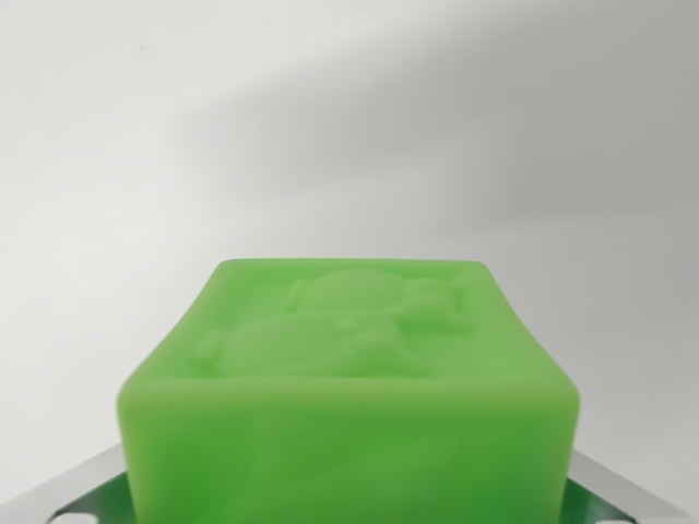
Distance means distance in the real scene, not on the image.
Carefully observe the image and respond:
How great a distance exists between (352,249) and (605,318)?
0.361 feet

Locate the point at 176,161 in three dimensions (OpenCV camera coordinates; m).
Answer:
(-0.070, -0.040, 0.216)

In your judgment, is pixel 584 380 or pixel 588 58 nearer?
pixel 588 58

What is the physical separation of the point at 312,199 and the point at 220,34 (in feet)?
0.22

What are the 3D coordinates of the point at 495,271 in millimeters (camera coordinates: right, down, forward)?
(56, 3, 227)

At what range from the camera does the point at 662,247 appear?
22.4 cm

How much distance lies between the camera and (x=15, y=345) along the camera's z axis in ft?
0.78

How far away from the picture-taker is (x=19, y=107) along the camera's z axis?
0.21 m

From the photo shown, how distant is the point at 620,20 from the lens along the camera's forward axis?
0.655 ft

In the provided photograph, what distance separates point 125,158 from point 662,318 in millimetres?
227

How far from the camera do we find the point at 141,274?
0.750ft

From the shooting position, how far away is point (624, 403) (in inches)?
9.61

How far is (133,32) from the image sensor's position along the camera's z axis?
0.20 meters

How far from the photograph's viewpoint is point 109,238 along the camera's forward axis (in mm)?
224

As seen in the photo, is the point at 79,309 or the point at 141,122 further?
the point at 79,309

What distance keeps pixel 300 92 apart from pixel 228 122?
30 millimetres

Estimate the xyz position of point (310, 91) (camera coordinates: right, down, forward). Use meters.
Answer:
(-0.018, -0.065, 0.208)

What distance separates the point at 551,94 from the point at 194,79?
0.436ft

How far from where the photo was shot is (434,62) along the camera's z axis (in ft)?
0.67

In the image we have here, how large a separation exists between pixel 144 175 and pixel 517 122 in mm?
145

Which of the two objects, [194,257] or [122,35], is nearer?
[122,35]
